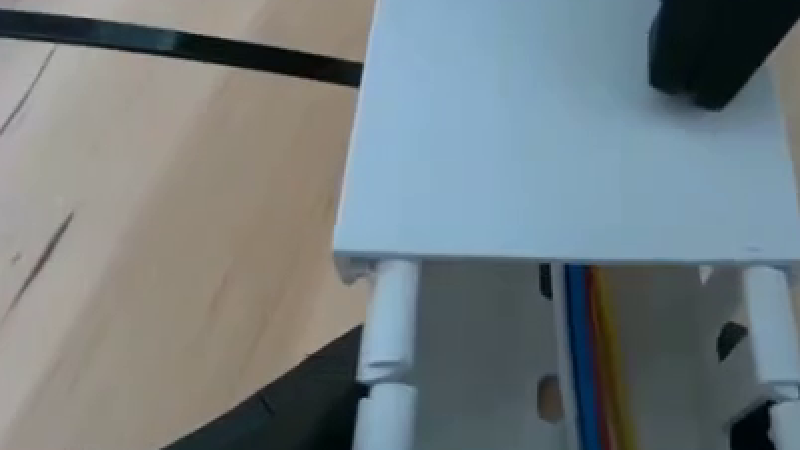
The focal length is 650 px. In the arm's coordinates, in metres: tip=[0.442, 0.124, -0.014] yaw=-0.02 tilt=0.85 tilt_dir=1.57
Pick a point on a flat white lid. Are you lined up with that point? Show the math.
Flat white lid: at (552, 112)
Going straight down, the gripper lands at: (558, 352)
Gap right in the picture ≈ -0.001 m
Gap up in the picture ≈ 0.022 m
Picture right, in the arm's axes = (cos(yaw), sin(yaw)) = (cos(-0.02), sin(-0.02)) = (1.000, -0.020)
Picture up, in the arm's axes = (-sin(yaw), cos(yaw)) = (0.020, 1.000)
Move = gap right × picture right + gap up × picture up = -0.001 × (1.000, -0.020) + 0.022 × (0.020, 1.000) = (-0.001, 0.022) m
Target = tip + move = (0.442, 0.124) + (-0.001, 0.022) = (0.441, 0.146) m
Length of the move = √((-0.001)² + 0.022²) = 0.022 m
Lined up (within 0.02 m)? 0.022 ≥ 0.02, so no
